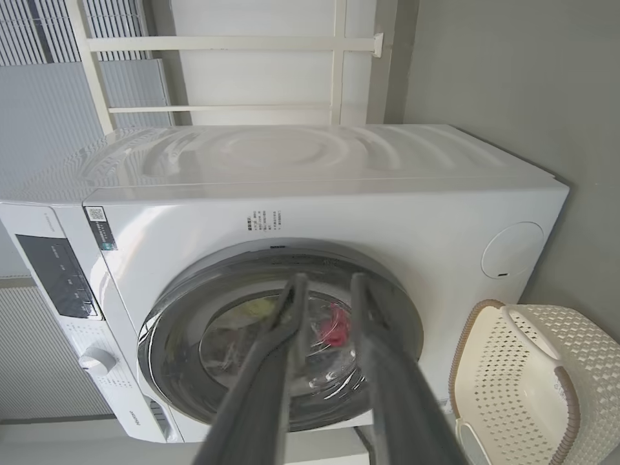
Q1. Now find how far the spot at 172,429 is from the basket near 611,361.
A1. Close to 718 millimetres.

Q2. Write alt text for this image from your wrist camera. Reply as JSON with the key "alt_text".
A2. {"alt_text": "Sideways view of a white front-loading washing machine with a cream laundry basket beside it and dark gripper fingers in front"}

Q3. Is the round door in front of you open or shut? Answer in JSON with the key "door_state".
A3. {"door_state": "shut"}

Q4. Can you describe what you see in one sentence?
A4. My gripper's dark fingers are in front of a white front-loading washing machine, seen sideways, with a cream perforated basket on the floor next to it.

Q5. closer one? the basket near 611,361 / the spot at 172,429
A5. The basket near 611,361, I think.

